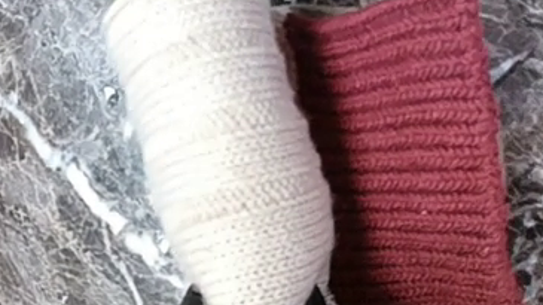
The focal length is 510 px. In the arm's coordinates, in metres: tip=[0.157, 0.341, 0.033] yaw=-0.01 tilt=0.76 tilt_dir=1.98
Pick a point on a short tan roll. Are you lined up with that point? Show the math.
Short tan roll: pixel (217, 152)
Spot straight below the gripper: (253, 288)
Error right in the picture ≈ -0.001 m
Error up in the picture ≈ 0.022 m
Picture right, in the arm's axes = (cos(yaw), sin(yaw)) = (cos(-0.01), sin(-0.01)) = (1.000, -0.010)
Picture up, in the arm's axes = (-sin(yaw), cos(yaw)) = (0.010, 1.000)
Move = error right * picture right + error up * picture up = -0.001 * (1.000, -0.010) + 0.022 * (0.010, 1.000) = (-0.001, 0.022) m
Goal = tip + move = (0.157, 0.341) + (-0.001, 0.022) = (0.156, 0.363) m
Distance to move = sqrt((-0.001)^2 + 0.022^2) = 0.022 m
Lined up (within 0.02 m)? 0.022 >= 0.02, so no
